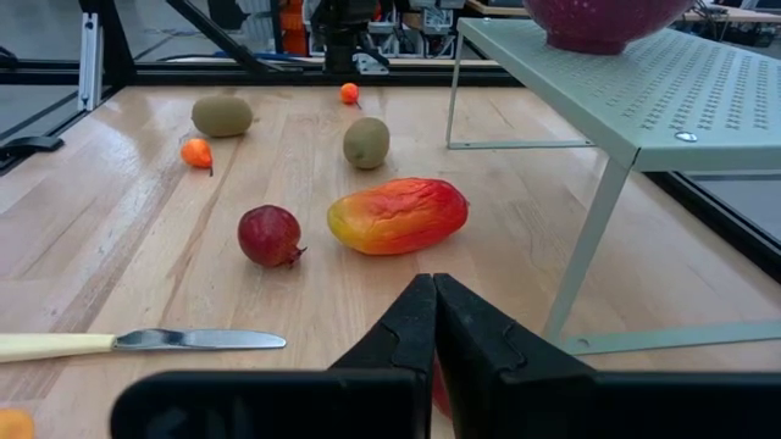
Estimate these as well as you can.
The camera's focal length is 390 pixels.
Left or right: which way must the jaws travel to line up with the knife?
Answer:
Left
Find how much the knife is above or below the end effector axis, per the wrist camera.
Answer:
Down: 0.105 m
distance from fingertips to the fruit at (394, 218)?
Answer:
0.210 m
Would the gripper still be short of the knife after advancing 0.2 m in the direction it points? True or false?
Answer:
False
